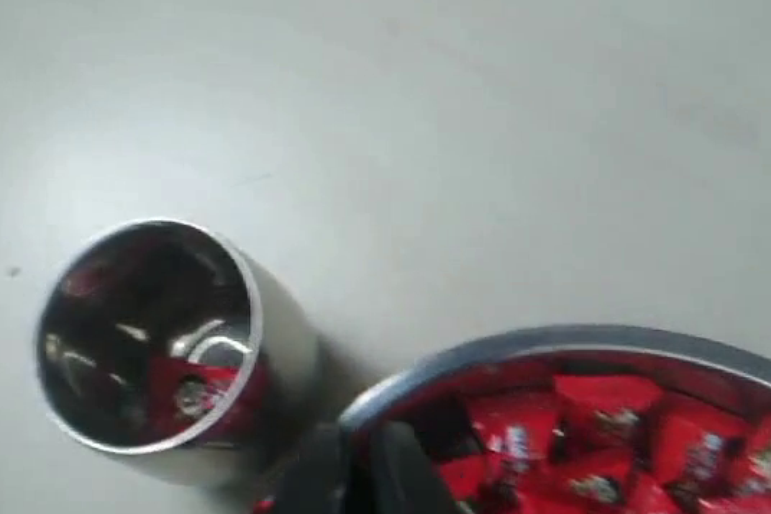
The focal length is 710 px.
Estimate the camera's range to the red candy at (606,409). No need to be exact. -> Looks like 21 centimeters.
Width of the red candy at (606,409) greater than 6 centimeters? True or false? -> False.
